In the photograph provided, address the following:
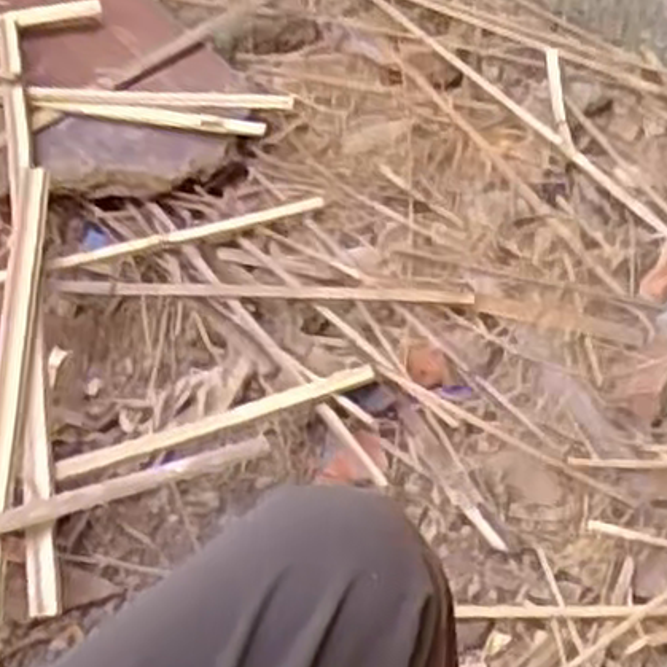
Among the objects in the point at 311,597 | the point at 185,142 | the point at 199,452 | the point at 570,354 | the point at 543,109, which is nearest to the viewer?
the point at 311,597

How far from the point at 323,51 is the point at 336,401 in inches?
23.34

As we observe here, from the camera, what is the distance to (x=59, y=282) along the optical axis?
1.249 meters

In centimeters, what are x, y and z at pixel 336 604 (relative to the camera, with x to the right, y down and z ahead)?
(0.1, 12.3, 51.9)

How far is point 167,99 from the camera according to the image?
1344mm

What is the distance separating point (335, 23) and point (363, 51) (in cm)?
5.4

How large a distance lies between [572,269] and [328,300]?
26.6 centimetres

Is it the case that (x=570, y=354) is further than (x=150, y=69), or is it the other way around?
(x=150, y=69)

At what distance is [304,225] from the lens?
1.284m

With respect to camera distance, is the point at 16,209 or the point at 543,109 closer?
the point at 16,209

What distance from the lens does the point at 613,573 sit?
104.4 cm

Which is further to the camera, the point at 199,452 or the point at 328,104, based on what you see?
the point at 328,104

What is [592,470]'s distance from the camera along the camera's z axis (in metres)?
1.105

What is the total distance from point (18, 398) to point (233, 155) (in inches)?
15.26

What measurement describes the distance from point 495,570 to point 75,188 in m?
0.622

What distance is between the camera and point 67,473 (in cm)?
103.8

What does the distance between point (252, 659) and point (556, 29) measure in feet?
4.189

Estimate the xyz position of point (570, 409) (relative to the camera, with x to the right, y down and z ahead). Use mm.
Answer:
(235, 76, 1154)

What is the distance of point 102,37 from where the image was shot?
1.446m

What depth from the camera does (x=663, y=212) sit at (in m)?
1.357

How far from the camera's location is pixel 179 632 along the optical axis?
53.0cm

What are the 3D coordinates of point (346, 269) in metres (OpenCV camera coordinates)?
(0.013, -0.067, 1.248)

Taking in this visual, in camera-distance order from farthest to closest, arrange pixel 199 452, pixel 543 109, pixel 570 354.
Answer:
pixel 543 109 → pixel 570 354 → pixel 199 452
